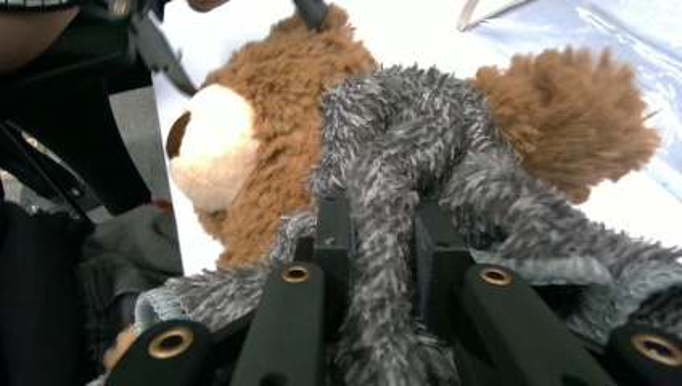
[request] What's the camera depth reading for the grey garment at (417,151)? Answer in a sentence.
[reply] It's 0.10 metres away.
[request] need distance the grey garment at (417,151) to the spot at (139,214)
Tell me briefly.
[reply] Looks like 0.36 metres.
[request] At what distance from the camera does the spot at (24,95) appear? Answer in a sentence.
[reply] It's about 0.35 metres away.
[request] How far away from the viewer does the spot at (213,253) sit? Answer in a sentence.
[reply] I'd say 0.24 metres.
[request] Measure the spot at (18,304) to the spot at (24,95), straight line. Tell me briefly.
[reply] Close to 0.23 metres.
